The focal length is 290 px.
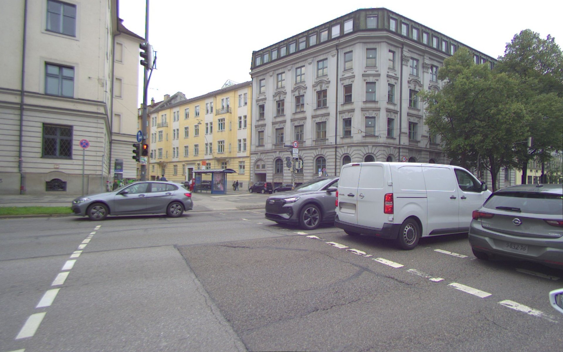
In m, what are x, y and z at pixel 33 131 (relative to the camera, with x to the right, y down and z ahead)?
(-16.48, -2.96, 19.01)

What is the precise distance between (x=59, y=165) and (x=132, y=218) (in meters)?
13.4

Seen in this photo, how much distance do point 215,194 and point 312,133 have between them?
18230mm

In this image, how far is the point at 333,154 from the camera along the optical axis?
124 ft

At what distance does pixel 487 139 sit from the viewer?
25811 millimetres

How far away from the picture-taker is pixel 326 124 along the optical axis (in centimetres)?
3886

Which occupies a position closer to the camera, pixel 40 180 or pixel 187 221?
pixel 187 221

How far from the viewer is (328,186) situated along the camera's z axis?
6.54m

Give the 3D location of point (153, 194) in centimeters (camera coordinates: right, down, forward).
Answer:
(-512, 60, 1133)

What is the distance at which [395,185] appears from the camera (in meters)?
6.02

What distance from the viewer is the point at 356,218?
5.82m

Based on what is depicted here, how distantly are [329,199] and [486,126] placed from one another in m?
28.6

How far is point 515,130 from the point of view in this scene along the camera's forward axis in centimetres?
2454

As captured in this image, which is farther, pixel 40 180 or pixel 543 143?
pixel 543 143

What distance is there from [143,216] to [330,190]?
857 cm

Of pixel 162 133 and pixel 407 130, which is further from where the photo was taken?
pixel 162 133

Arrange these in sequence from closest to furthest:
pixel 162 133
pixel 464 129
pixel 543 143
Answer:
1. pixel 464 129
2. pixel 543 143
3. pixel 162 133

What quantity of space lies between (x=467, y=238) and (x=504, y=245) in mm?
620

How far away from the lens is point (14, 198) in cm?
1561

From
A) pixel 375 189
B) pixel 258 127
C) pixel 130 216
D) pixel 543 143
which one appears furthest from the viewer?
pixel 258 127

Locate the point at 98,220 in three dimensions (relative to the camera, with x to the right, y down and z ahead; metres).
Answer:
(-6.62, 1.44, 10.31)

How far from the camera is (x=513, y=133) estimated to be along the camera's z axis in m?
25.0

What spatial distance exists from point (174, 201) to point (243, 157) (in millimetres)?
38487
